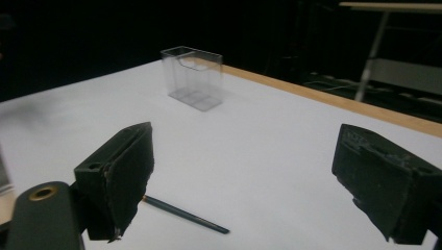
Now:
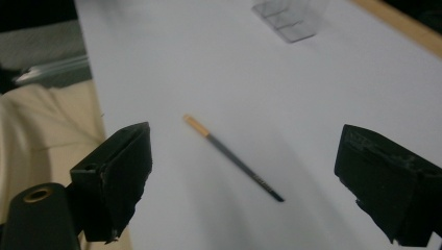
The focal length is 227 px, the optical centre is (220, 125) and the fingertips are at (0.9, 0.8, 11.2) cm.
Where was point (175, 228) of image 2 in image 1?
out of view
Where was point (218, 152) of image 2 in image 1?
[157, 210]
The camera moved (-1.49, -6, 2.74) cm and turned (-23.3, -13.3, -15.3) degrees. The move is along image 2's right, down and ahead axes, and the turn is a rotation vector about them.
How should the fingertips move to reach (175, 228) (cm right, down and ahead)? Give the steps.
In image 1: out of view, so can't triangulate
Depth ~ 21.4 cm
Right of the camera = (x - centre x) * depth / focal length = (175 - 220) * 21.4 / 227 = -4.2 cm
Down from the camera = (y - centre y) * depth / focal length = (228 - 125) * 21.4 / 227 = 9.7 cm
Offset = (right, down, depth) - fingertips = (-4.2, 9.7, 21.4) - (0.9, 0.8, 11.2) = (-5.1, 8.9, 10.2) cm
Between the fingers? no
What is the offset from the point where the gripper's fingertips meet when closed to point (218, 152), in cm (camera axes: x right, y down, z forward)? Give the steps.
In image 1: (157, 210)
Lens distortion: small
Corrected for the turn = (157, 210) rotated by (23.3, 13.3, 15.3) degrees = (207, 102)
Parallax in y = 102 - 152 = -50 px
Pixels from centre = 102 - 125 = -23 px
Depth = (focal length * move down - pixels from centre * move ahead) / parallax = (227 * (-6) - (-23) * 2.74) / (-50) = (-1362 - (-63.02)) / (-50) = -1298.98 / (-50) = 26.0 cm
Right of the camera = (x - centre x) * depth / focal length = (218 - 220) * 26.0 / 227 = -0.2 cm
Down from the camera = (y - centre y) * depth / focal length = (152 - 125) * 26.0 / 227 = 3.1 cm
Offset = (right, down, depth) - fingertips = (-0.2, 3.1, 26.0) - (0.9, 0.8, 11.2) = (-1.1, 2.3, 14.8) cm
Between the fingers? no
